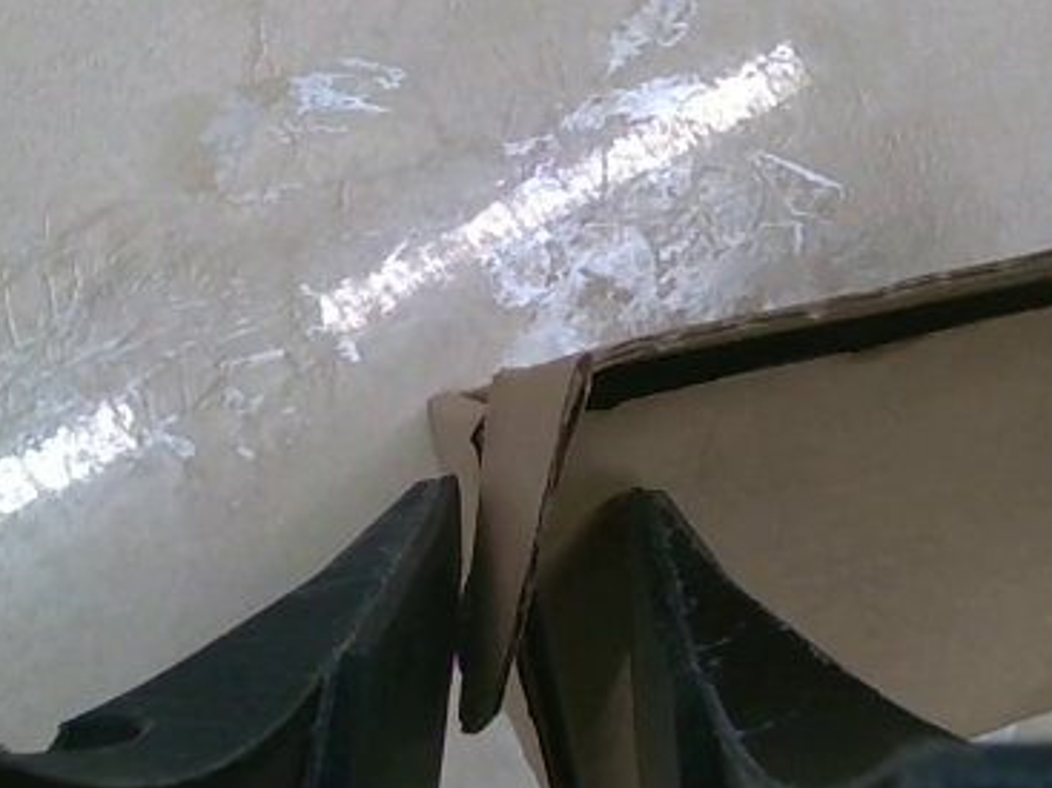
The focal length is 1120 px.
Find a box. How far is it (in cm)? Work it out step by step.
Location: (964, 474)
Endpoints: (944, 276), (1043, 712)
Apparent span = sqrt((1043 - 944)**2 + (712 - 276)**2) = 447 px
True span ~ 6.5 cm
Depth = focal length * true span / apparent span = 1120 * 6.5 / 447 = 16.3 cm
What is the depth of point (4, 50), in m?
0.232
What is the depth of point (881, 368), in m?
0.157
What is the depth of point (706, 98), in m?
0.264
